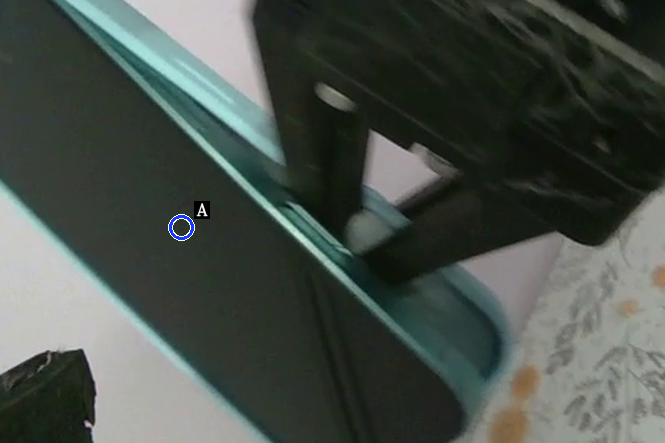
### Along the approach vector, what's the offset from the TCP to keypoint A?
Approximately 5.9 centimeters

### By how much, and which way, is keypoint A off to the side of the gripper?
Left by 5.1 centimeters

